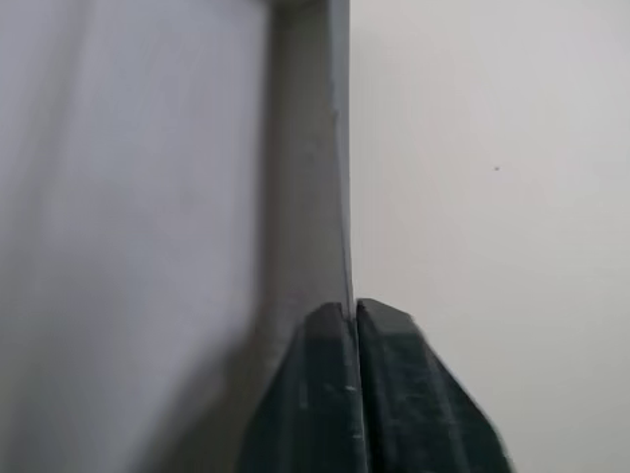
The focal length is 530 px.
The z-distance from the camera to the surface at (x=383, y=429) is 6.4 centimeters.
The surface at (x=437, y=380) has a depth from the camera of 7.0 centimeters.
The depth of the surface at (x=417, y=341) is 7.7 centimeters.
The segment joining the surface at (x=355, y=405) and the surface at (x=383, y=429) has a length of 0.5 centimeters.
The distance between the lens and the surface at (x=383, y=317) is 8.4 centimeters.
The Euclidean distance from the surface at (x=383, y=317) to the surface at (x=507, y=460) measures 2.9 centimeters.
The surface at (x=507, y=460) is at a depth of 6.1 centimeters.
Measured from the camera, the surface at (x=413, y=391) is 6.8 centimeters away.
